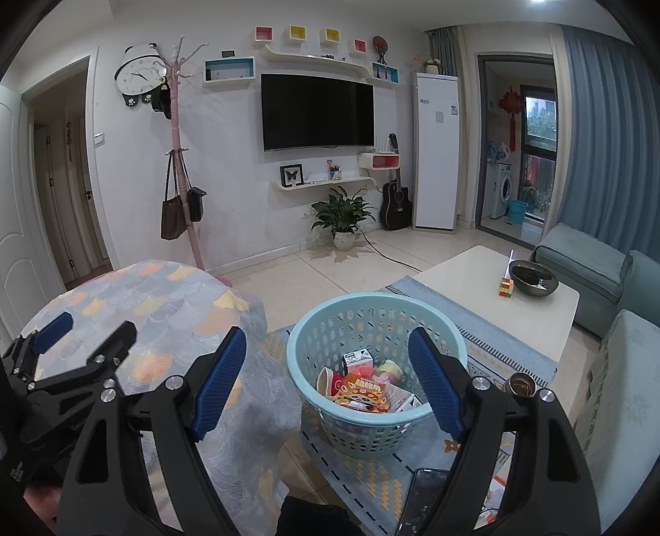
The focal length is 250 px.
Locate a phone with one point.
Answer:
[425,491]

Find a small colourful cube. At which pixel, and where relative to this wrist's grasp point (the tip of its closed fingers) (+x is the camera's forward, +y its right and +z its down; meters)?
(506, 287), offset (0.706, 0.707, 0.044)

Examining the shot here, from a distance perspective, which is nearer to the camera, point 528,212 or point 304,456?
point 304,456

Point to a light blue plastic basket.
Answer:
[401,417]

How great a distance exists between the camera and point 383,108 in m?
2.190

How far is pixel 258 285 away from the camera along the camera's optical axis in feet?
5.846

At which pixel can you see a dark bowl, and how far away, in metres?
(532,278), 0.878 metres

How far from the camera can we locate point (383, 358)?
512 mm

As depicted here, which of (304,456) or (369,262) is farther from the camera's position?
(369,262)

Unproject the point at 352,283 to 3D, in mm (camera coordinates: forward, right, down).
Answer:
(1761, 156, 108)

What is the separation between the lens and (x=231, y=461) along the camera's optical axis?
0.501 feet

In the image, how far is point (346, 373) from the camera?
484 mm

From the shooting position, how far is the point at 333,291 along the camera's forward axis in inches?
65.93

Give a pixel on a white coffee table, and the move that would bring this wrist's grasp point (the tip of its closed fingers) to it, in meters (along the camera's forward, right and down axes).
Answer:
(466,280), offset (0.832, 0.577, 0.019)

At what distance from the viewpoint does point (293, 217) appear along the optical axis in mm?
2133

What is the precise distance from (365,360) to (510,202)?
12.865ft

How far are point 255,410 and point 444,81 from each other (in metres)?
2.895

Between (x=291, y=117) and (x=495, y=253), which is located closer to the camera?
(x=495, y=253)

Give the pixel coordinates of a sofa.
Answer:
(619, 351)

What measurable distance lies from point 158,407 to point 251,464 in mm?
207

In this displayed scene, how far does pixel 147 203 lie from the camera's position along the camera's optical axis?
4.693 feet

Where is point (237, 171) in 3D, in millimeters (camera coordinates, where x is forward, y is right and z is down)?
(1730, -691, -725)

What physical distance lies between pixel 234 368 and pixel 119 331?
109mm
